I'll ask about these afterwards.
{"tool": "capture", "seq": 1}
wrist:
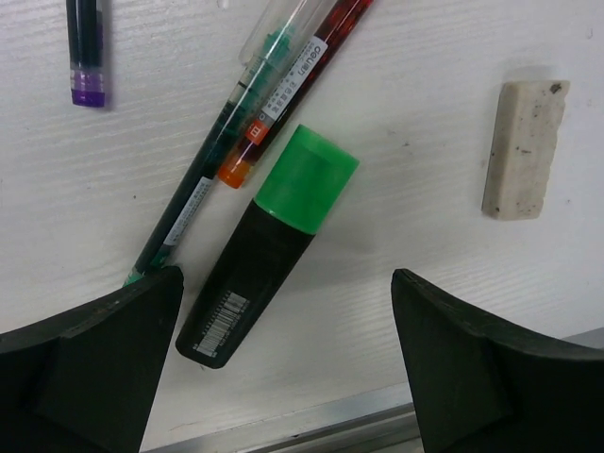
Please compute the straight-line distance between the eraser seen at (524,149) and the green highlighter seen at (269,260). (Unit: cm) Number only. 10.6
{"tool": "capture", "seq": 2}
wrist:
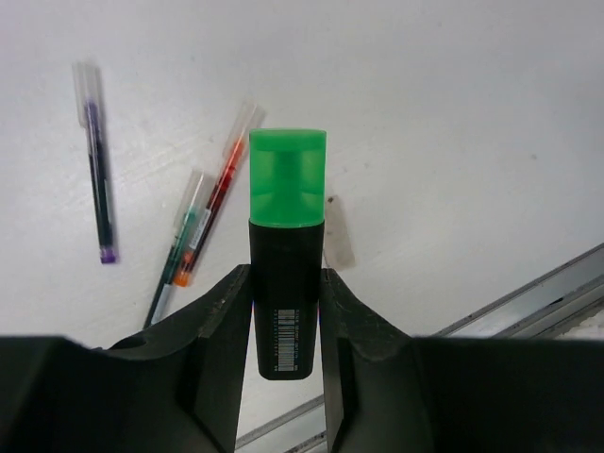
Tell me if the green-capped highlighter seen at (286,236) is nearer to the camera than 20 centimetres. Yes.
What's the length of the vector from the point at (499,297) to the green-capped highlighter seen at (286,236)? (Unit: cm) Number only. 24.5
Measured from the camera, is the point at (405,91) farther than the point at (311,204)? Yes.
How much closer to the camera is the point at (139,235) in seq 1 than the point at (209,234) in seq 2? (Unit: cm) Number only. 12.7
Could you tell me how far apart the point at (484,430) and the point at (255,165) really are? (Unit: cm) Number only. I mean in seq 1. 10.4
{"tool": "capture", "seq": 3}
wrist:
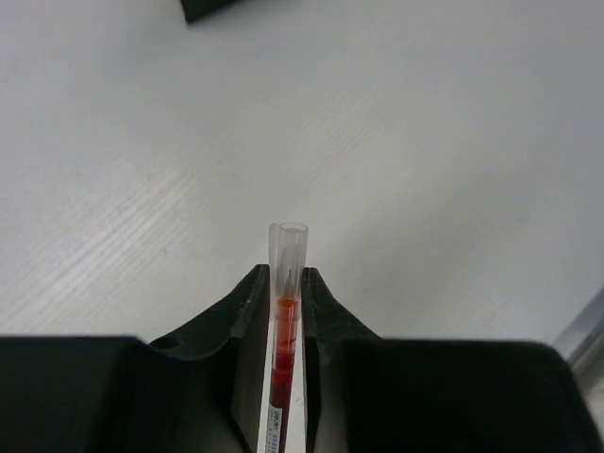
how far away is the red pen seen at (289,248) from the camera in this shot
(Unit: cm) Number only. 14.3
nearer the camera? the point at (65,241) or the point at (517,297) point at (65,241)
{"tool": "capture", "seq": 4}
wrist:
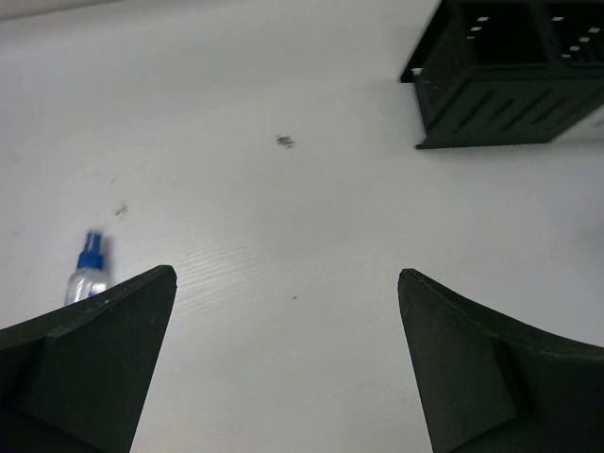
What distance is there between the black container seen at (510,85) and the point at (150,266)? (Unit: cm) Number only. 39.5
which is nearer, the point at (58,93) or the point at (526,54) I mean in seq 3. point at (58,93)
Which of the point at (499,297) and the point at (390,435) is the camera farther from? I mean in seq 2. point at (499,297)
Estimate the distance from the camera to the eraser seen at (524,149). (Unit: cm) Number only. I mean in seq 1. 13.9
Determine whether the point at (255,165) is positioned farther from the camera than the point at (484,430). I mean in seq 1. Yes.
